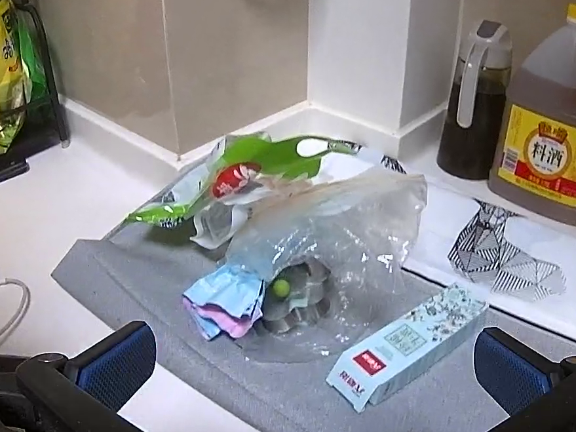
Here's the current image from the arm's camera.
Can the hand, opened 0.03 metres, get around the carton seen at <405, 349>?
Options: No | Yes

No

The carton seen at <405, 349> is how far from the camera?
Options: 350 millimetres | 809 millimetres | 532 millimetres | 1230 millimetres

350 millimetres

